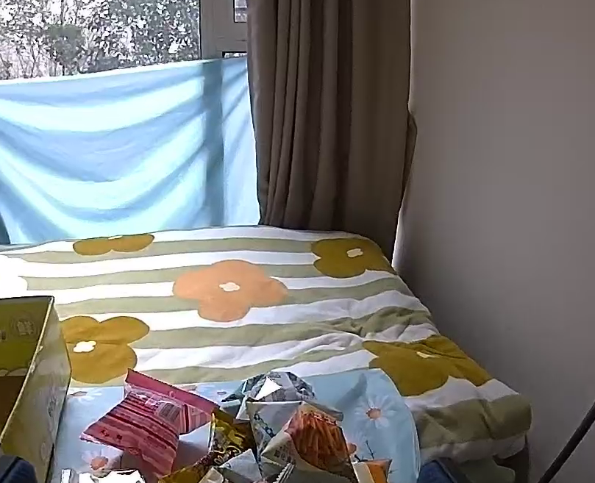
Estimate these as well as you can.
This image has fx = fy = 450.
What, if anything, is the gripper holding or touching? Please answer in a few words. Nothing that can be seen
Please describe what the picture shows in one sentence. The picture shows several colourful packets on a light blue floral surface beside an open yellow box, with a bed covered in striped, flower-patterned bedding and a curtained window behind them.
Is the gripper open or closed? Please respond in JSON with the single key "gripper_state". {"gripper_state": "open"}
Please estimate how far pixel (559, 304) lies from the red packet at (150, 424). The distance is about 0.90 meters.
